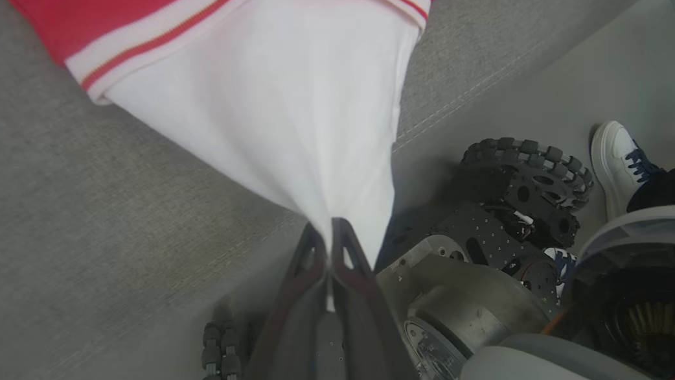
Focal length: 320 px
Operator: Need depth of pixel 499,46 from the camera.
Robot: ~24.4 cm
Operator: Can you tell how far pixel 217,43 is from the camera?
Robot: ~13.4 cm
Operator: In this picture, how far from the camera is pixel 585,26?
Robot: ~29.9 cm
